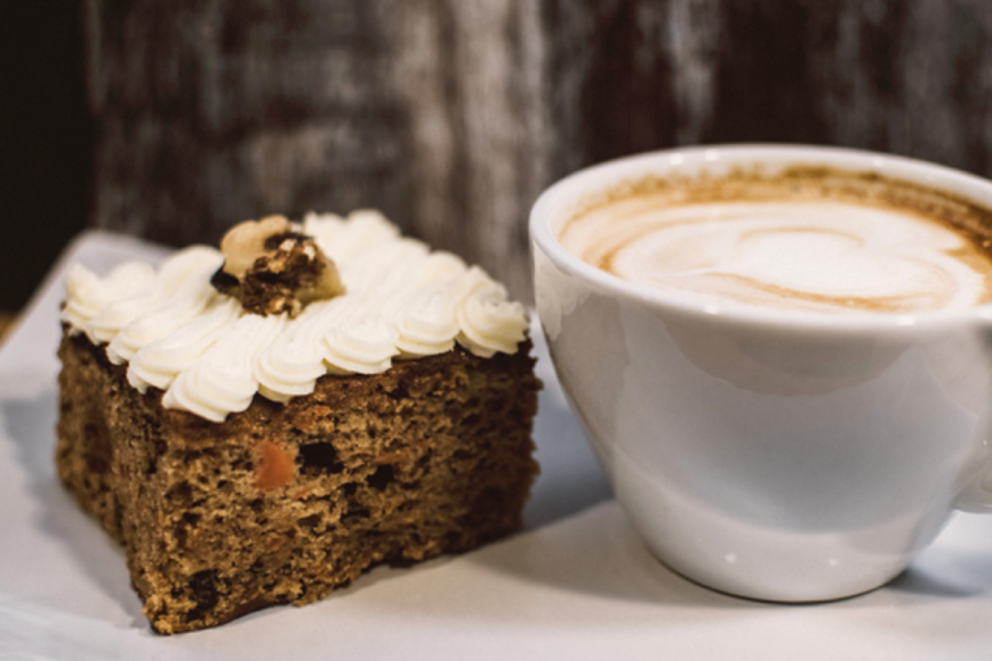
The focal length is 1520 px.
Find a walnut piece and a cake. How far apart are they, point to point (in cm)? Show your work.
Walnut piece: at (275, 267), depth ≈ 26.0 cm
Cake: at (293, 411), depth ≈ 24.5 cm
Offset in the image plane ≈ 2.4 cm
Depth offset = 26.0 - 24.5 = 1.5 cm
Straight-line distance = sqrt(offset in the image plane^2 + depth offset^2) = sqrt(2.4^2 + 1.5^2) = 2.8 cm
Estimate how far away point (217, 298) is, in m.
0.270
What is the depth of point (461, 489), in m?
0.270
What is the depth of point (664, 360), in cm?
23.1
